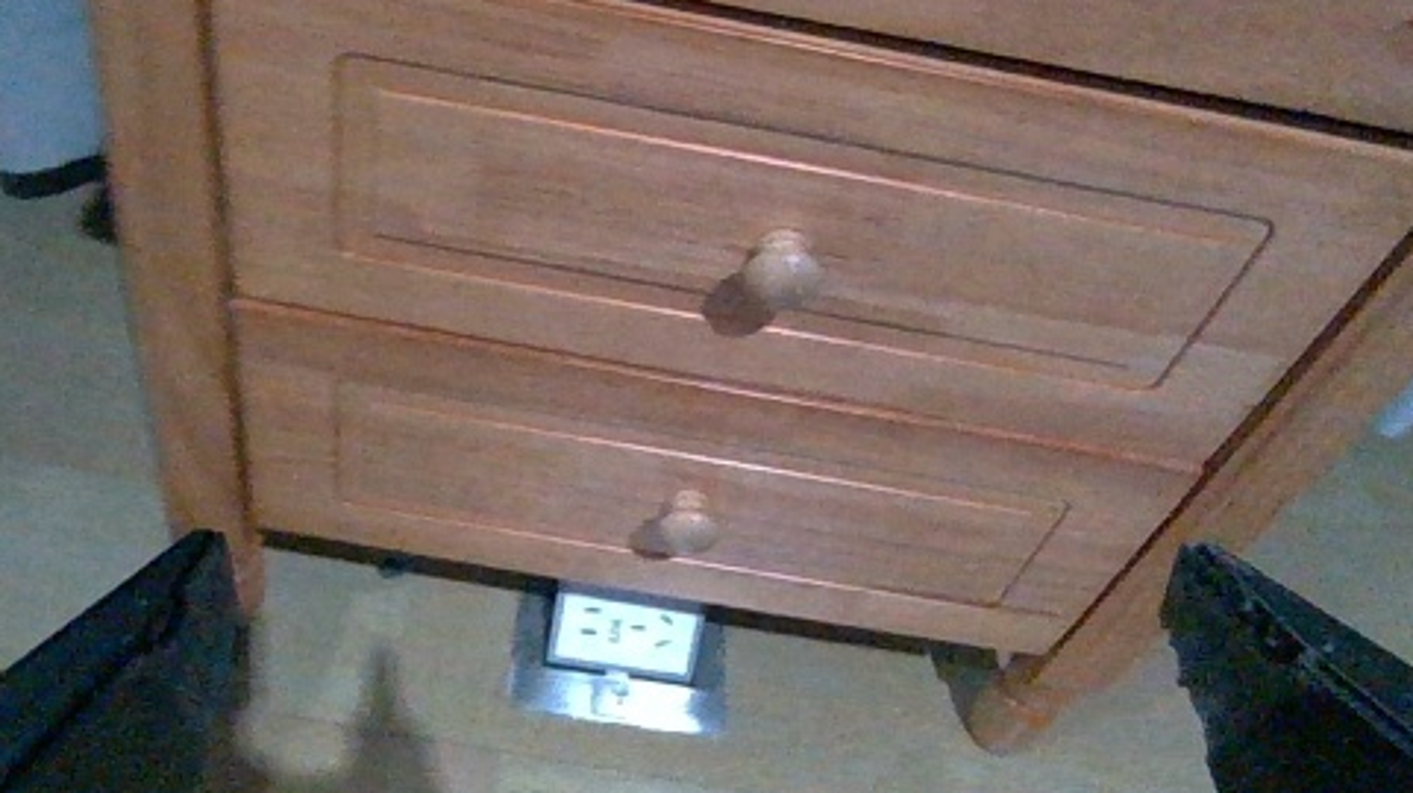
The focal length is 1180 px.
Operator: Determine the physical width of the round knob at (x=779, y=274). Give it in centimeters. Answer in a sentence.
Robot: The estimated width of the round knob at (x=779, y=274) is 2.4 cm.
